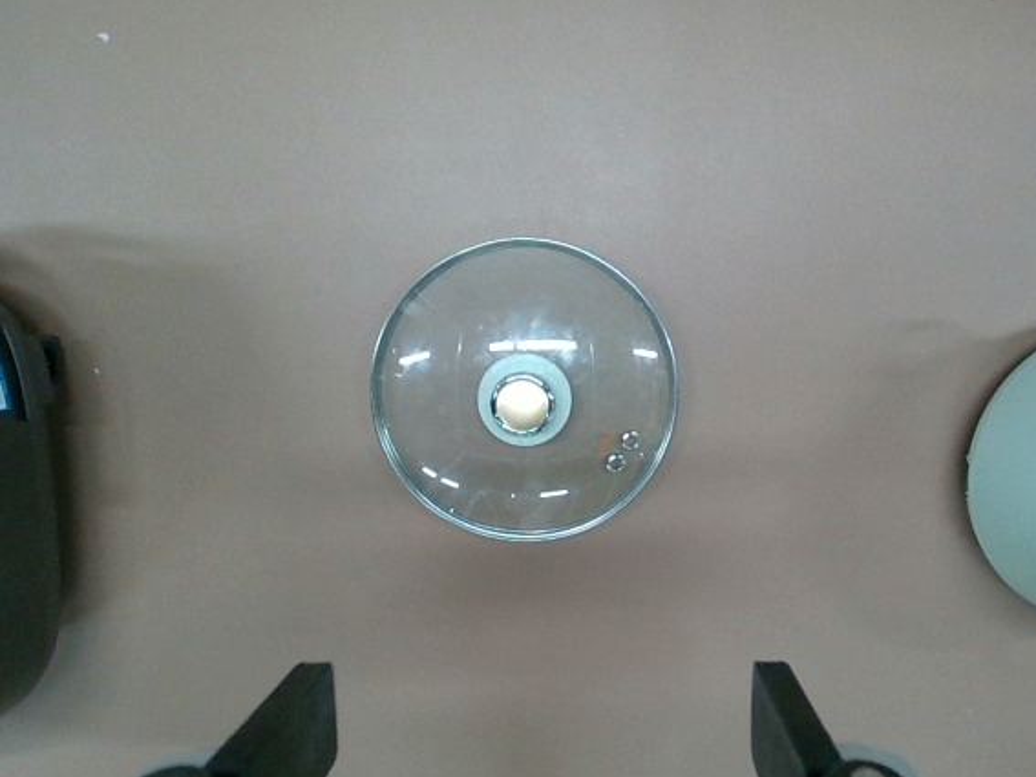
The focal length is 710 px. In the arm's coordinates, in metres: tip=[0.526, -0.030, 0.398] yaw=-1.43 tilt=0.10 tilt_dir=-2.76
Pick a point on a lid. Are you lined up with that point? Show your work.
Lid: pixel (525, 379)
Going straight down, the gripper lands at: (565, 401)
Offset right in the picture ≈ -0.029 m
Offset up in the picture ≈ 0.019 m
Picture right, in the arm's axes = (cos(yaw), sin(yaw)) = (cos(-1.43), sin(-1.43)) = (0.140, -0.990)
Picture up, in the arm's axes = (-sin(yaw), cos(yaw)) = (0.990, 0.140)
Move = offset right × picture right + offset up × picture up = -0.029 × (0.140, -0.990) + 0.019 × (0.990, 0.140) = (0.015, 0.031) m
Target = tip + move = (0.526, -0.030) + (0.015, 0.031) = (0.541, 0.001) m
Length of the move = √(0.015² + 0.031²) = 0.034 m
Lined up (within 0.02 m)? 0.034 ≥ 0.02, so no
